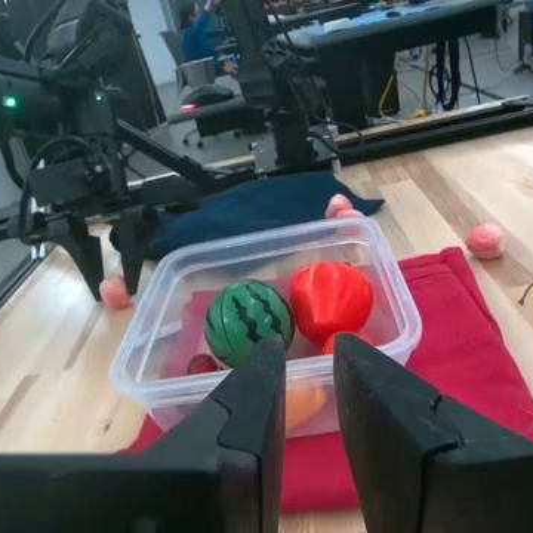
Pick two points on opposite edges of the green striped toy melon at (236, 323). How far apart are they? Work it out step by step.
True size ≈ 5.9 cm
Edge pixels: (204, 335), (288, 306)
Size in pixels = √((288 - 204)² + (335 - 306)²) = 89 px
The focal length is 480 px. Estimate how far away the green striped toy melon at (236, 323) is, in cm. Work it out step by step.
Distance from the camera = focal length · true size / size in pixels = 480 · 5.9 / 89 = 31.8 cm
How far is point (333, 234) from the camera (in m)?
0.370
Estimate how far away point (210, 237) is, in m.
0.528
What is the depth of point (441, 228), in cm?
47.0
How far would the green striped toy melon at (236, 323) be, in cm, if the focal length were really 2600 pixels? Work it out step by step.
Distance from the camera = focal length · true size / size in pixels = 2600 · 5.9 / 89 = 172.4 cm
